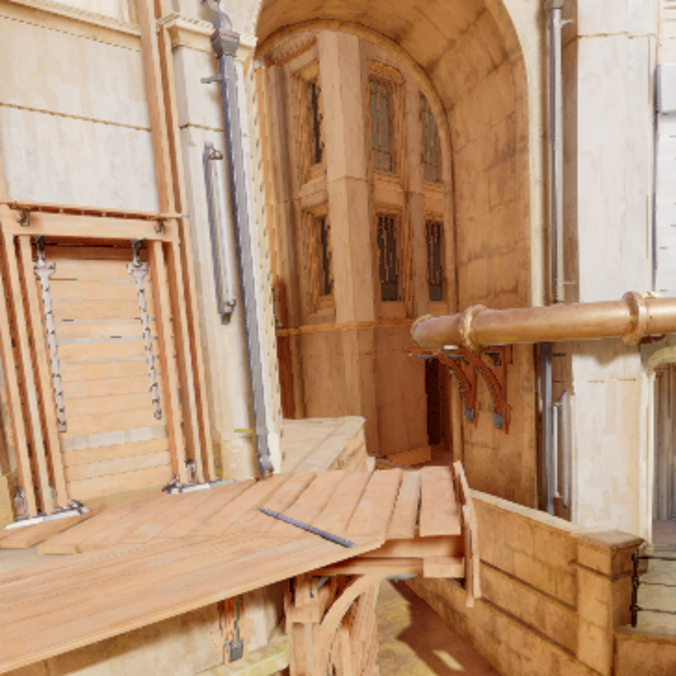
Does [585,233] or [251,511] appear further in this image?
[585,233]

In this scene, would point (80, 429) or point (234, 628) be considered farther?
point (80, 429)

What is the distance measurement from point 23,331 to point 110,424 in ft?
3.88

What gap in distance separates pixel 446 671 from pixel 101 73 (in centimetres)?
974

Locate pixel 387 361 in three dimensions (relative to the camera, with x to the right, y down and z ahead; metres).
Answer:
(1.53, 0.84, 18.29)

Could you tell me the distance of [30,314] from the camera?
18.2ft

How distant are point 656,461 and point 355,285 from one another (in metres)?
9.16

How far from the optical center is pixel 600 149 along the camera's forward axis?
29.3 ft

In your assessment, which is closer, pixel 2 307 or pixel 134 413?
pixel 2 307

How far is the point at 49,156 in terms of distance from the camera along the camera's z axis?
5.99 m

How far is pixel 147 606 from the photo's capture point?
10.6ft

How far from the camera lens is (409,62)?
1149cm

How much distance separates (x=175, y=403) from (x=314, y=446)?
3368 millimetres

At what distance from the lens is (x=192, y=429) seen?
20.6 feet

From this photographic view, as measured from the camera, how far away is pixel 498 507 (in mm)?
9358

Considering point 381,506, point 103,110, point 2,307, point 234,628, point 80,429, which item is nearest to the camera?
point 234,628

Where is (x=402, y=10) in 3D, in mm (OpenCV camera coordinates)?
(1066, -5112, 10581)

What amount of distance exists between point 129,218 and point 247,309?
1.40 m

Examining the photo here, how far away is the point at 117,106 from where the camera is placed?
21.1 feet

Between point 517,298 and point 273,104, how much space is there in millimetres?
12702

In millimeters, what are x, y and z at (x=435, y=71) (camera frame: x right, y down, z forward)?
(1739, -4511, 11300)

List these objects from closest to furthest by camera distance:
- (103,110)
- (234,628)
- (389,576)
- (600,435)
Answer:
(234,628) < (389,576) < (103,110) < (600,435)

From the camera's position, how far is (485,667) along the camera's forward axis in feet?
31.2
